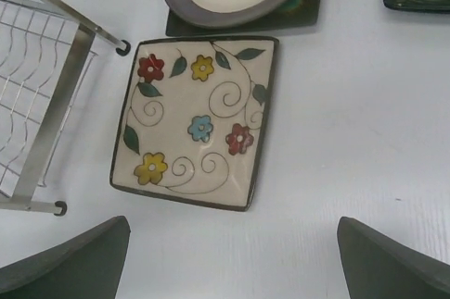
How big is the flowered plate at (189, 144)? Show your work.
Real size ≈ 21.1 cm
Edges: (178, 200), (208, 39)
Size in pixels = √((208 − 178)² + (200 − 39)²) = 164 px
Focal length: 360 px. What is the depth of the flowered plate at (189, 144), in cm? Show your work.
Distance from the camera = focal length × real size / size in pixels = 360 × 21.1 / 164 = 46.3 cm
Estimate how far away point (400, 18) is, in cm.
38.4
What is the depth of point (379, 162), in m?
0.374
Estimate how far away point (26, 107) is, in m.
0.552
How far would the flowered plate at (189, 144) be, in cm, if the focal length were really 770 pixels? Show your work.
Distance from the camera = focal length × real size / size in pixels = 770 × 21.1 / 164 = 99.1 cm
